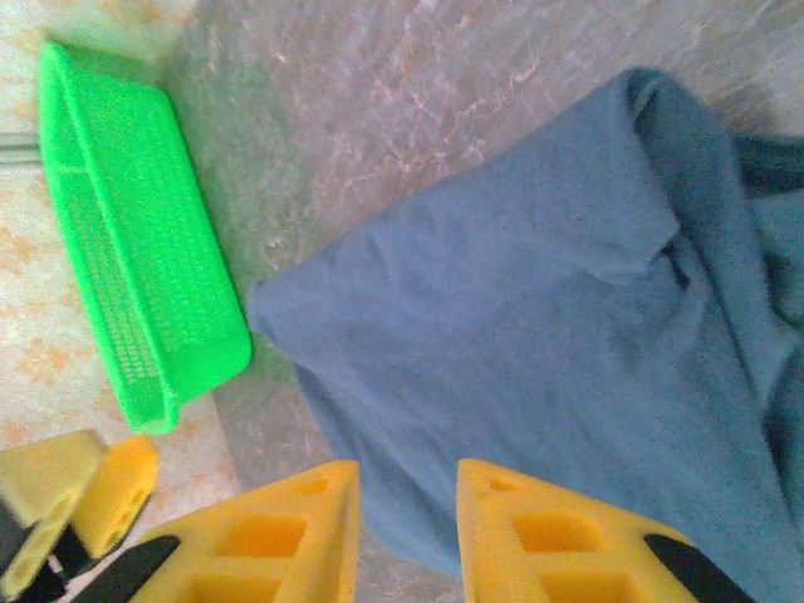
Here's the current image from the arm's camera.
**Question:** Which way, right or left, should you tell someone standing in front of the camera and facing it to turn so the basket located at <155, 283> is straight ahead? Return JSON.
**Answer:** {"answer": "right"}

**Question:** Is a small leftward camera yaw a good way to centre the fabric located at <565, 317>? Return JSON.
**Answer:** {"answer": "no"}

